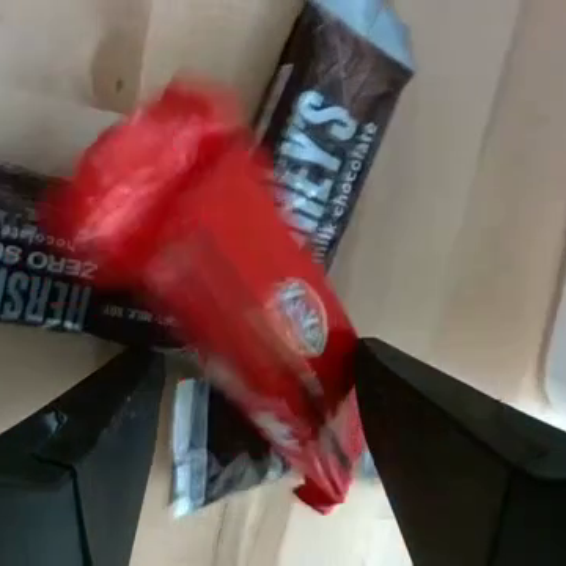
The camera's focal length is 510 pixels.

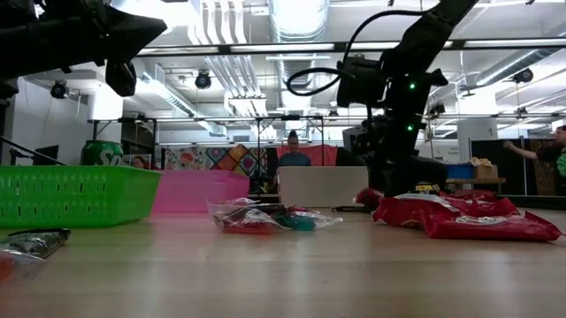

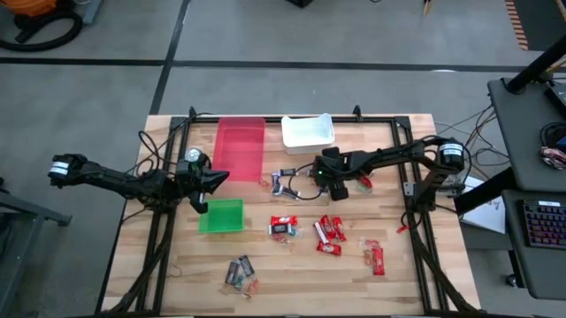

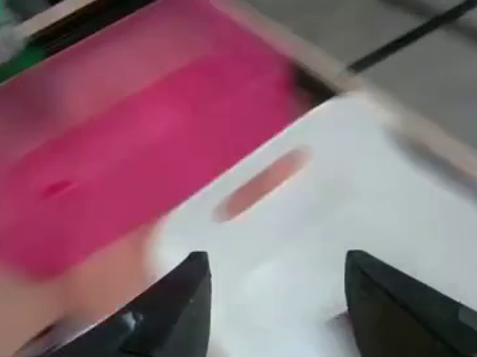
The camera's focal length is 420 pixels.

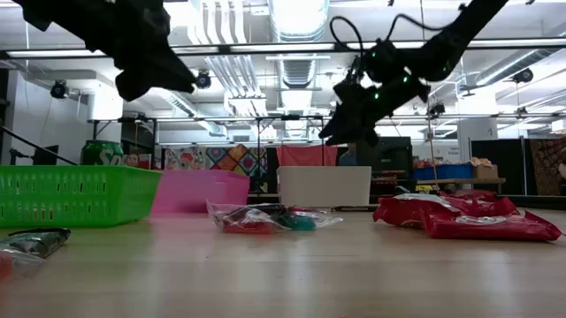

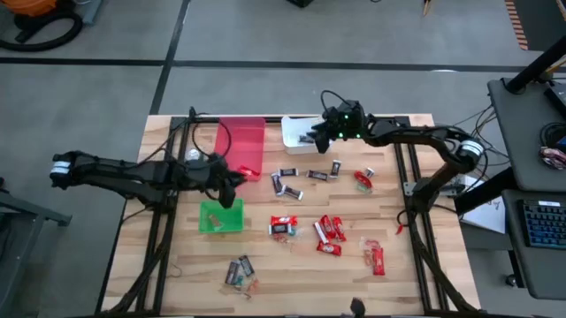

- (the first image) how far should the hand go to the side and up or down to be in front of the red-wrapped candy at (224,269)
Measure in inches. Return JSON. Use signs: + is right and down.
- {"right_in": -0.4, "down_in": -1.1}
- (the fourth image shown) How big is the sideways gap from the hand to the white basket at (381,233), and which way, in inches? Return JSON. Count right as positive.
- {"right_in": 2.7}
